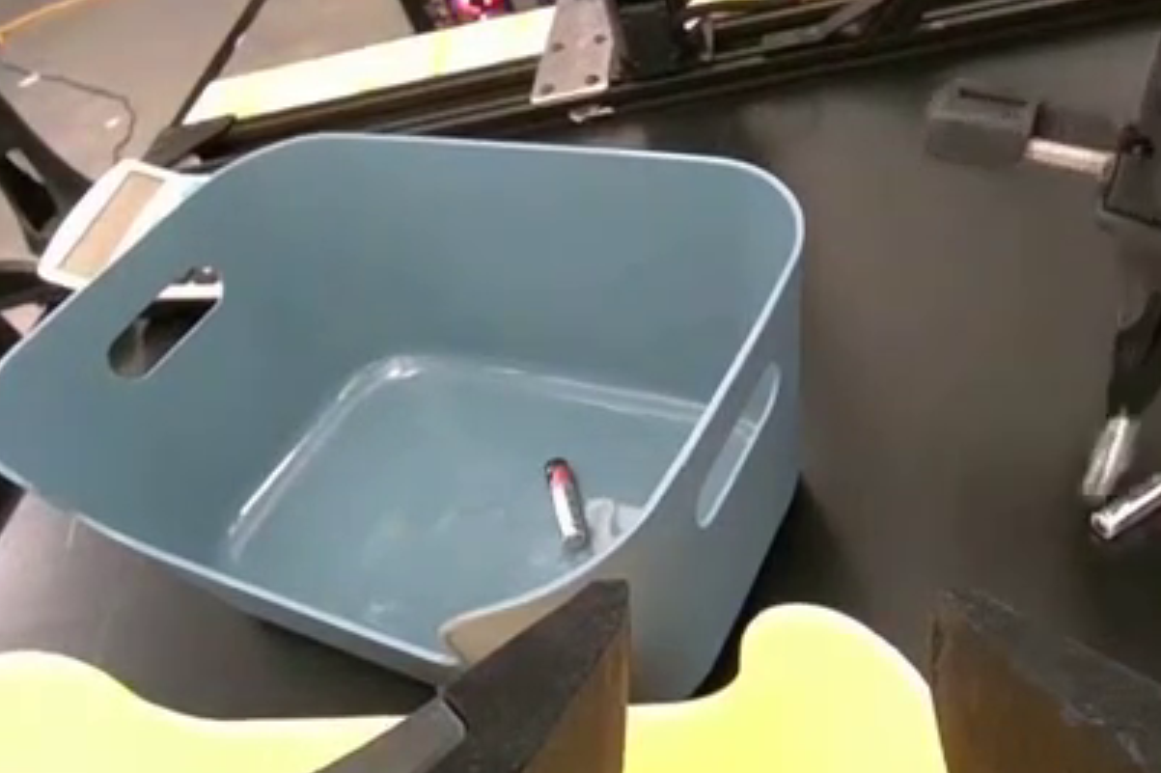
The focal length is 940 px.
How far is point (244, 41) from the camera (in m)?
3.104
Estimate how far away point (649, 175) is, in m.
0.338
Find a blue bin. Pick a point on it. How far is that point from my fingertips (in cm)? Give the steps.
Where the fingertips would meet: pixel (784, 634), depth ~ 11.0 cm
Blue bin: pixel (505, 305), depth ~ 42.6 cm
Ahead = object depth - fingertip depth = 42.6 - 11.0 = 31.6 cm
Right of the fingertips ~ -9.8 cm
Down from the fingertips ~ -9.4 cm
Straight-line distance = sqrt(ahead**2 + right**2 + down**2) = sqrt(31.6**2 + (-9.8)**2 + (-9.4)**2) = 34.4 cm
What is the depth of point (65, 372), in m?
0.357
